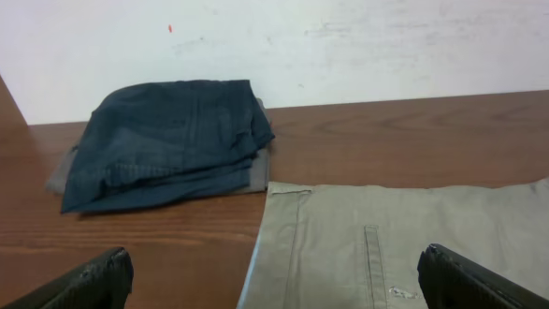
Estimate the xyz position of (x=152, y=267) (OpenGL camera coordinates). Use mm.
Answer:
(-122, -113, -304)

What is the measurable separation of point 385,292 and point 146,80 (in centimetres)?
53.1

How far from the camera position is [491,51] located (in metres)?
0.54

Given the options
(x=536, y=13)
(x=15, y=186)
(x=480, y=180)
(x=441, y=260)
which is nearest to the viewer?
(x=441, y=260)

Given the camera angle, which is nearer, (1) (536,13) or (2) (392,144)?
(2) (392,144)

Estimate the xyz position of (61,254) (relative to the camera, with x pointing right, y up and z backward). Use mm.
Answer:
(-231, -108, -326)

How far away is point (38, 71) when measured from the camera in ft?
1.86

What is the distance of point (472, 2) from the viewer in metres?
0.50

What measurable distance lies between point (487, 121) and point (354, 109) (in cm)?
21.9

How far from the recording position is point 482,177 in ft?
1.25

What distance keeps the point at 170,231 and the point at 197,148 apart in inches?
4.52

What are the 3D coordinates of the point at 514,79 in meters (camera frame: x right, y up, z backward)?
(0.456, 0.143, -0.568)

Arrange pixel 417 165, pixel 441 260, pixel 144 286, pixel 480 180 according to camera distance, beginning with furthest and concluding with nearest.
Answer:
pixel 417 165, pixel 480 180, pixel 144 286, pixel 441 260

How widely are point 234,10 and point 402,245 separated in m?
0.44

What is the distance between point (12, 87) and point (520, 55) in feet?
3.15

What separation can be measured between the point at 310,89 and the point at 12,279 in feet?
1.64

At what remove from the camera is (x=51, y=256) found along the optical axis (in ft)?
1.07

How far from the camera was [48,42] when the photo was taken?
0.54 m

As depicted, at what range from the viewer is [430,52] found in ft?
1.78

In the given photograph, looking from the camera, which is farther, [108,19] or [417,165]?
[108,19]

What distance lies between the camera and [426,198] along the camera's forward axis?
0.35 m

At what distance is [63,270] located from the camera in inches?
12.16
